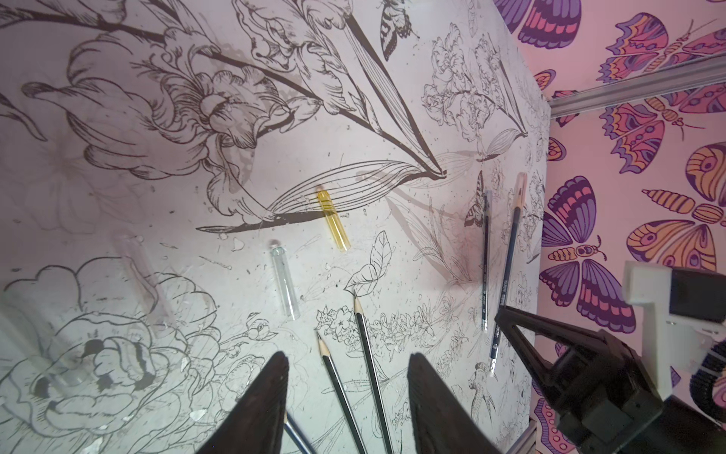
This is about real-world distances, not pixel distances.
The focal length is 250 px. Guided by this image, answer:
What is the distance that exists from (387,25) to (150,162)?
22.9 cm

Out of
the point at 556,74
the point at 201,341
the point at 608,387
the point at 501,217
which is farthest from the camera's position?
the point at 556,74

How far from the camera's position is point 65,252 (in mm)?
111

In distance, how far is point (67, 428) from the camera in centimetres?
11.2

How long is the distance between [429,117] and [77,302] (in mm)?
312

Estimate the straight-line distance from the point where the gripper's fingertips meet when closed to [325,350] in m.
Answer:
0.111

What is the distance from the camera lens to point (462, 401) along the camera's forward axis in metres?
0.363

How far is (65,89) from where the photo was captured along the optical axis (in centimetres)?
10.9

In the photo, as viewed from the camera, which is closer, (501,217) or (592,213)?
(501,217)

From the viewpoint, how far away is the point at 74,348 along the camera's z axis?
0.371ft

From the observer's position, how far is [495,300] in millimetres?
436

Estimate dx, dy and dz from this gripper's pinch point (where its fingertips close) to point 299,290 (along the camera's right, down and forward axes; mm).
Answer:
(-38, -4, 91)

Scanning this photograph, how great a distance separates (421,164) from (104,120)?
252 millimetres

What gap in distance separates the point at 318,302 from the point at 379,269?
6.9 centimetres

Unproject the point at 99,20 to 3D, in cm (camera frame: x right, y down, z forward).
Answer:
(-11.5, -8.6, 11.6)

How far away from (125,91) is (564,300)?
32.18 inches

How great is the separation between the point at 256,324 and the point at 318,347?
57 millimetres

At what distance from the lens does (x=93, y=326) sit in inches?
4.60

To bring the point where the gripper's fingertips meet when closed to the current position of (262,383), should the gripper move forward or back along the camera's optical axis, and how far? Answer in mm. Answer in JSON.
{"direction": "back", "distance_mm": 19}

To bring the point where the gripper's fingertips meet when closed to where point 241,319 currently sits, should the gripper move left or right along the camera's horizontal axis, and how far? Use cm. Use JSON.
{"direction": "left", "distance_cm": 6.9}

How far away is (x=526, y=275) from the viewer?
539 millimetres

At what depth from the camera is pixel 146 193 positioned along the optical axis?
5.05 inches

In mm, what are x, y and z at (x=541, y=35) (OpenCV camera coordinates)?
(361, -331, 480)

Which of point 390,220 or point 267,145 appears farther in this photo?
point 390,220

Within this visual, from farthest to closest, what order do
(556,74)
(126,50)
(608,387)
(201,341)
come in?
(556,74) > (608,387) > (201,341) > (126,50)

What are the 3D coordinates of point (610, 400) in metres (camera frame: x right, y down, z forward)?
(0.191, 0.122, 0.187)

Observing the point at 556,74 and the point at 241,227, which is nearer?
the point at 241,227
